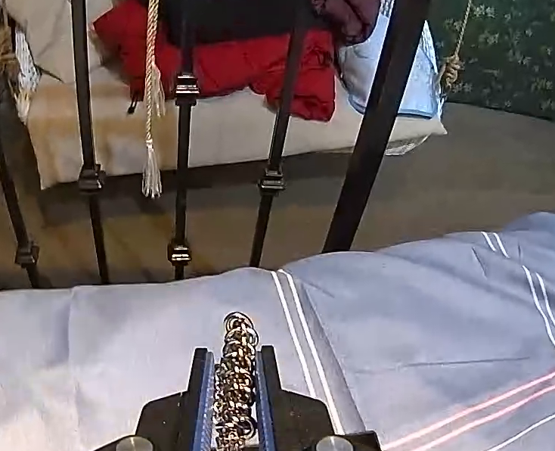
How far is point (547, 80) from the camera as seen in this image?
2.055 m

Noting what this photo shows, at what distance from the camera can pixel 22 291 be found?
1.386 ft

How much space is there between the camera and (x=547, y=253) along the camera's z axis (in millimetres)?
542

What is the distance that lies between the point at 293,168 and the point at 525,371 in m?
1.085

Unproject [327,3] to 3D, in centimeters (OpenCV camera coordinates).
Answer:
(13.8, -57.0, 109.7)

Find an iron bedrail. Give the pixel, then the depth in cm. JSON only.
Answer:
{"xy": [82, 32], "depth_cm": 40.7}

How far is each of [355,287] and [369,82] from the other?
2.552 feet

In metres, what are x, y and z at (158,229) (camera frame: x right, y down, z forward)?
(-0.303, 0.010, 1.159)

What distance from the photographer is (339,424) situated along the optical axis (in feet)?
1.224

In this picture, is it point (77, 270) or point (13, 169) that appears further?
point (13, 169)

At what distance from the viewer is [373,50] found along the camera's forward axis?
1.163m

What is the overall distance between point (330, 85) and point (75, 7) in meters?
0.793

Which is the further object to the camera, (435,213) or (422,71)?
(435,213)

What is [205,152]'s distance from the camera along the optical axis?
1042 mm

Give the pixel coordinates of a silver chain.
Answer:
(236,374)

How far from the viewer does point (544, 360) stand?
44.2cm

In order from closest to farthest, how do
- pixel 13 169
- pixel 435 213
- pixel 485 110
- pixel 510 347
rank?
pixel 510 347 < pixel 13 169 < pixel 435 213 < pixel 485 110

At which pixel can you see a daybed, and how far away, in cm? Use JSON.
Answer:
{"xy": [223, 109], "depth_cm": 102.6}

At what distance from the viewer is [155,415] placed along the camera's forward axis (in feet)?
0.292

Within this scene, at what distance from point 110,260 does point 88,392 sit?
0.767 meters
